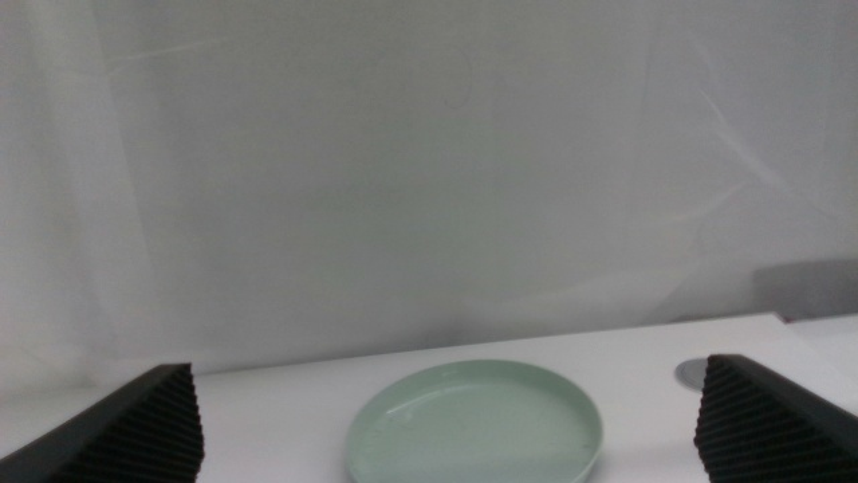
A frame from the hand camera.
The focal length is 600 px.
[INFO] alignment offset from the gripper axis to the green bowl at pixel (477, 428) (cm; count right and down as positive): (3.2, 22.1)
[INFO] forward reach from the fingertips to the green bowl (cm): 28.8
